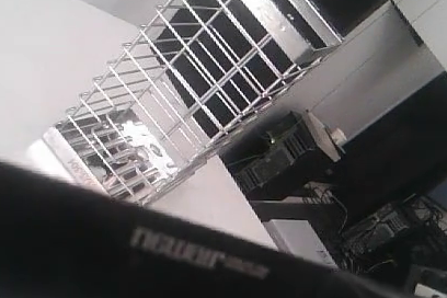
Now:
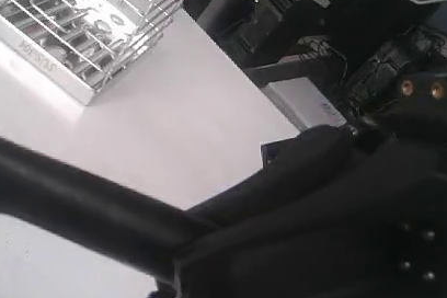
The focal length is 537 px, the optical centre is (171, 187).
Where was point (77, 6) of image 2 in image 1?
[123, 131]
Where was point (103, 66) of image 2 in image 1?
[136, 191]
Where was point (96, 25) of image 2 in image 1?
[136, 152]
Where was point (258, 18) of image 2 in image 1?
[271, 157]
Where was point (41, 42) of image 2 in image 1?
[86, 160]
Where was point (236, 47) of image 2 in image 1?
[245, 179]
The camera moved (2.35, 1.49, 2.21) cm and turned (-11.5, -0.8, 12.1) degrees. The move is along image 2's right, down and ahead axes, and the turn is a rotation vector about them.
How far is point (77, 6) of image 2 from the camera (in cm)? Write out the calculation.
Match in image 1: (123, 131)
Lens distortion: small
Without the rotation = (123, 131) rotated by (11.5, 0.8, -12.1) degrees = (106, 30)
Parallax in x = 106 - 77 = 29 px
Pixels from centre = 106 - 171 = -65 px
Depth = (focal length · move right - pixels from centre · move ahead) / parallax = (537 · 2.35 - (-65) · 2.21) / 29 = (1261.95 - (-143.65)) / 29 = 1405.6 / 29 = 48.5 cm
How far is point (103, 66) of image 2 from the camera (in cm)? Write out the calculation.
Match in image 1: (136, 191)
Lens distortion: small
Without the rotation = (136, 191) rotated by (11.5, 0.8, -12.1) degrees = (133, 89)
Parallax in x = 133 - 103 = 30 px
Pixels from centre = 133 - 171 = -38 px
Depth = (focal length · move right - pixels from centre · move ahead) / parallax = (537 · 2.35 - (-38) · 2.21) / 30 = (1261.95 - (-83.98)) / 30 = 1345.93 / 30 = 44.9 cm
